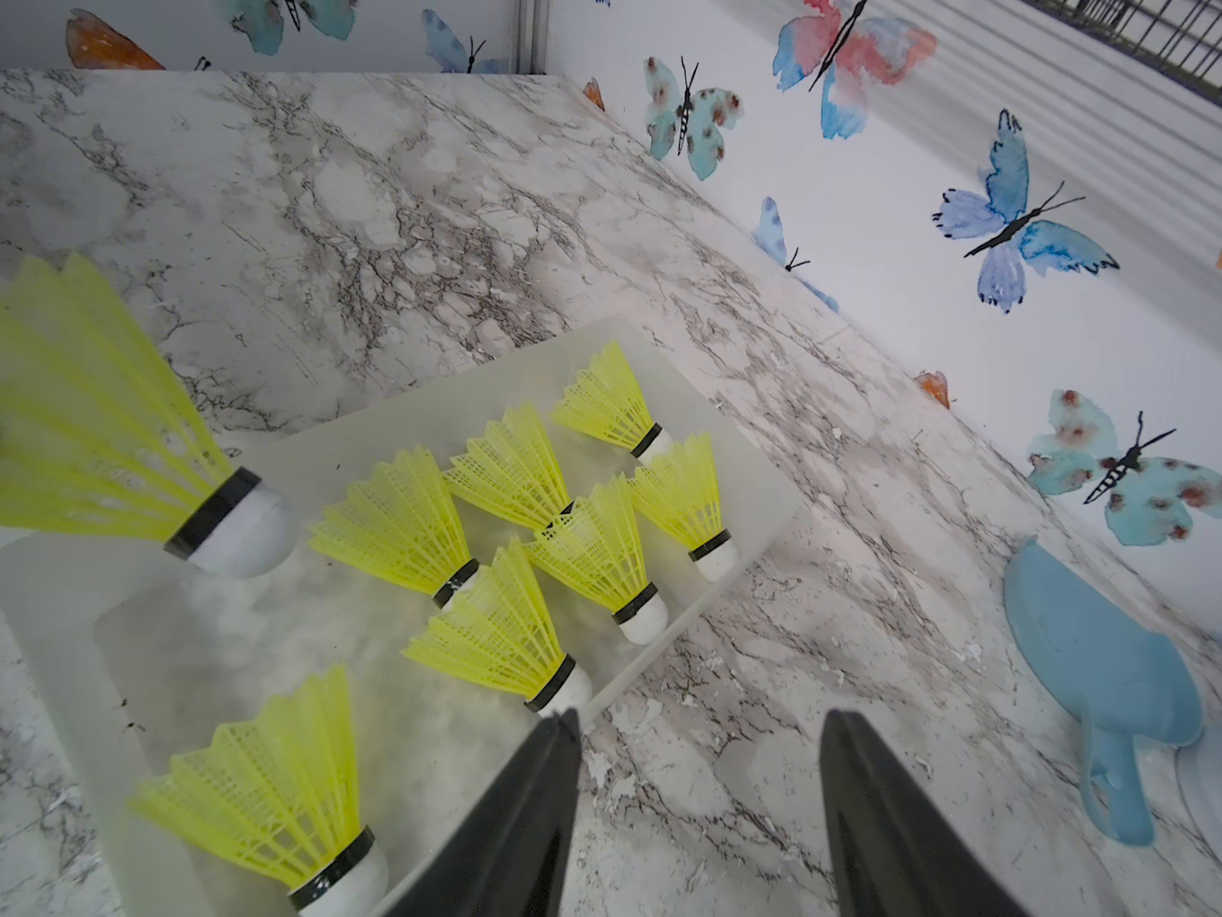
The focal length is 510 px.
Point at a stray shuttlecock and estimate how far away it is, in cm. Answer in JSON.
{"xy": [676, 485], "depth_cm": 28.4}
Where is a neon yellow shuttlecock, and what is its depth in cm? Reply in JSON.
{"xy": [493, 644], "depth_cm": 20.4}
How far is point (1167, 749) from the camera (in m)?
0.344
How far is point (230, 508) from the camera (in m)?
0.118
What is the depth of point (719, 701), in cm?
27.1
